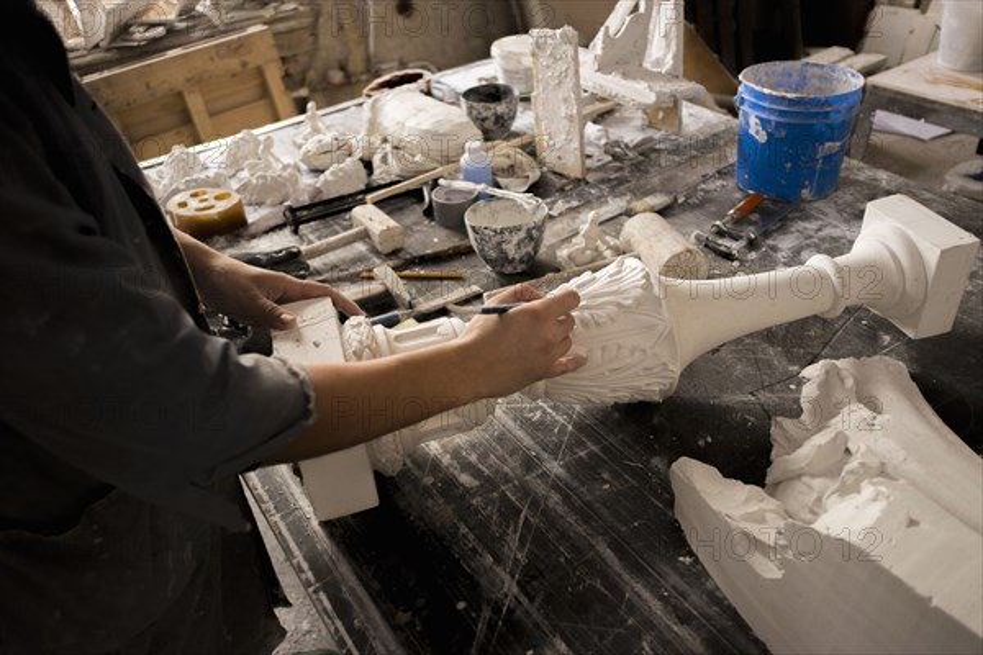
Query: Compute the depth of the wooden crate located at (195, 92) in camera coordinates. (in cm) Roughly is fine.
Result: 237 centimetres
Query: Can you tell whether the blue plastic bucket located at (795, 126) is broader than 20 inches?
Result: nope
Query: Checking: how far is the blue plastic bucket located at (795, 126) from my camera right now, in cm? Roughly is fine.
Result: 148 centimetres
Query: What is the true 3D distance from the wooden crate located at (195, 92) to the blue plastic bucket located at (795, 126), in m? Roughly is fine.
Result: 1.54 metres
